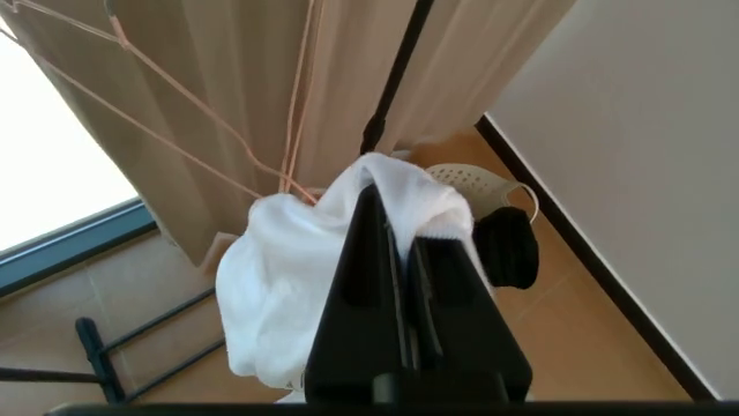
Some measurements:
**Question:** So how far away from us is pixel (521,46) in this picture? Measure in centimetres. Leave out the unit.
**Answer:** 134.9

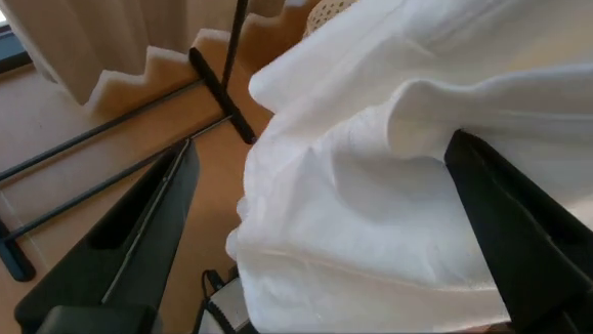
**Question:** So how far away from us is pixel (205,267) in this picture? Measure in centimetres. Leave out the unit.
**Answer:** 106.5

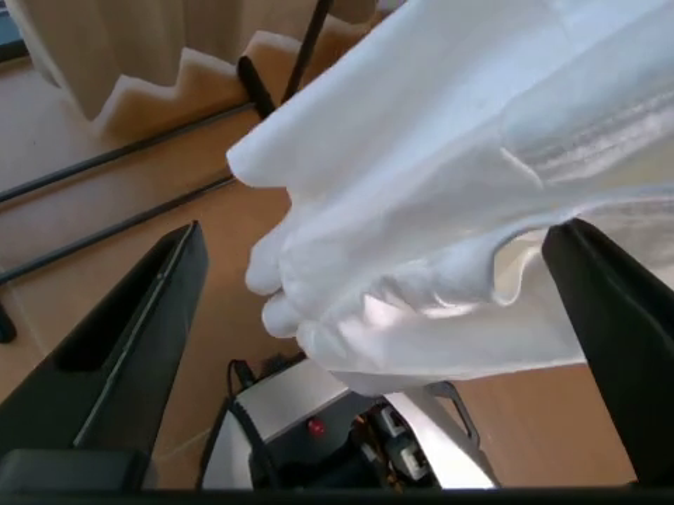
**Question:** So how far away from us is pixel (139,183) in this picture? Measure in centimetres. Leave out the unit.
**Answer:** 111.2

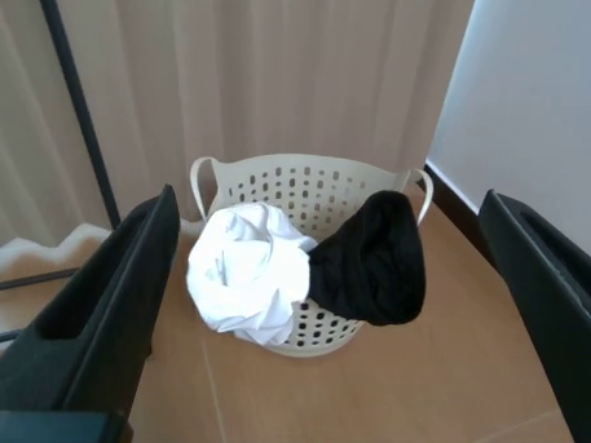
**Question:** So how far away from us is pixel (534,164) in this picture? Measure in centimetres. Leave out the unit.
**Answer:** 103.2

